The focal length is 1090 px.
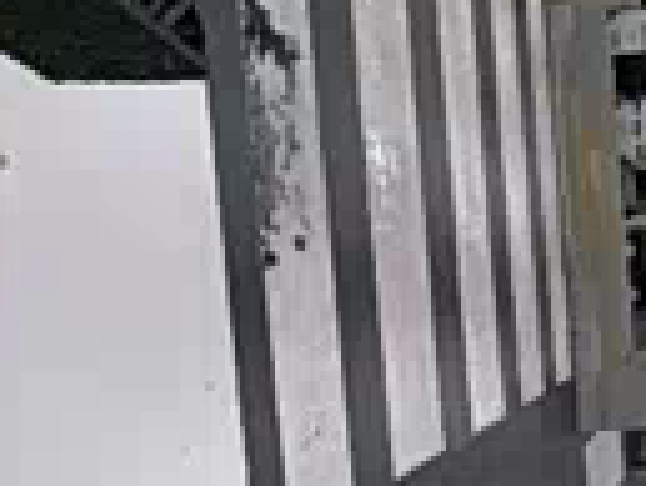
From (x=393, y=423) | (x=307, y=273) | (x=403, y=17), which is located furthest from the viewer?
(x=403, y=17)

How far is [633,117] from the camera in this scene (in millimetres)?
8813

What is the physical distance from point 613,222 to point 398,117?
417.2 cm

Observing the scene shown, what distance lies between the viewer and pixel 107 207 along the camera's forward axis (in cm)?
55.8

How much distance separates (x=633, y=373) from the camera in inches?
255.99

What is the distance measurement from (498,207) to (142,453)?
4300 mm

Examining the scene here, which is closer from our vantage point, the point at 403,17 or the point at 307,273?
the point at 307,273

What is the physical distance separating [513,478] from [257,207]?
2.47 metres

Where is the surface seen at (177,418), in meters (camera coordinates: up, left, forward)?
(-0.091, 0.071, 0.590)

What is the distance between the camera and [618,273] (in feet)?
24.06

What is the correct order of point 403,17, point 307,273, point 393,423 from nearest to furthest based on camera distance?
point 307,273 → point 393,423 → point 403,17

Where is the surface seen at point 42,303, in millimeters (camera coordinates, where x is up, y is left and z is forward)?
(-27, 113, 506)

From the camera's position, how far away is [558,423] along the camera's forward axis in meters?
5.67

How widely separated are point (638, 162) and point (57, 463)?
9.02 meters

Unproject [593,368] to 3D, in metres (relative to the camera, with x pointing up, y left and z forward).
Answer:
(-0.758, -1.644, 6.540)

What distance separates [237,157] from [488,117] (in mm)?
2461

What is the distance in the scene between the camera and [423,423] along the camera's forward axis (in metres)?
3.47

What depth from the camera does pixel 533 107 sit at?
5.78 m

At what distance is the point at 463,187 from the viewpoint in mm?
4256

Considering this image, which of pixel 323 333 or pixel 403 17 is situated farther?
pixel 403 17

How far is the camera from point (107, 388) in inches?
21.24

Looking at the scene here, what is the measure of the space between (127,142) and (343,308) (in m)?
2.36
